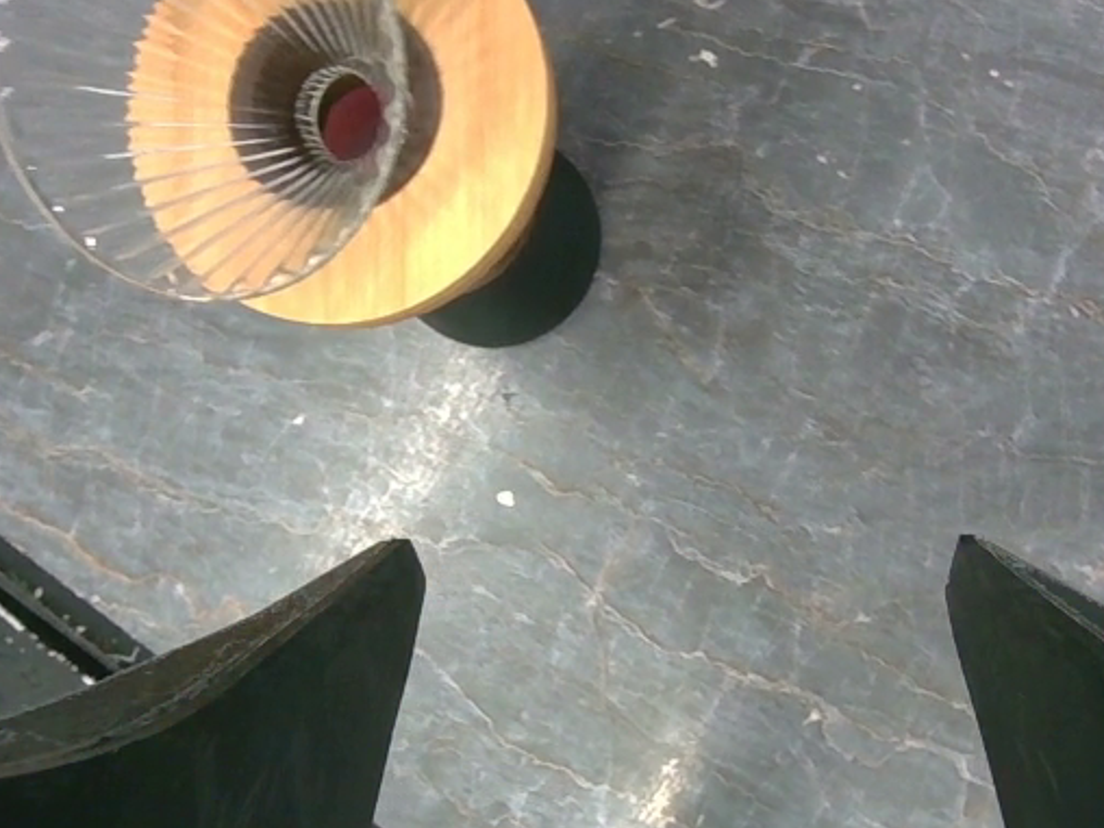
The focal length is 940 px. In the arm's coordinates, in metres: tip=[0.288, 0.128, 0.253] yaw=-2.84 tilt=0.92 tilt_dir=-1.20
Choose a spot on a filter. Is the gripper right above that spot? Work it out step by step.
Filter: pixel (194, 72)
Going straight down, the gripper lands at: (736, 516)
Error right in the picture ≈ -0.142 m
Error up in the picture ≈ 0.127 m
Picture right, in the arm's axes = (cos(yaw), sin(yaw)) = (cos(-2.84), sin(-2.84)) = (-0.955, -0.297)
Picture up, in the arm's axes = (-sin(yaw), cos(yaw)) = (0.297, -0.955)
Move = error right × picture right + error up × picture up = -0.142 × (-0.955, -0.297) + 0.127 × (0.297, -0.955) = (0.173, -0.079) m
Goal = tip + move = (0.288, 0.128) + (0.173, -0.079) = (0.461, 0.049) m
Length of the move = √(0.173² + (-0.079)²) = 0.190 m
Lined up (within 0.02 m)? 0.190 ≥ 0.02, so no
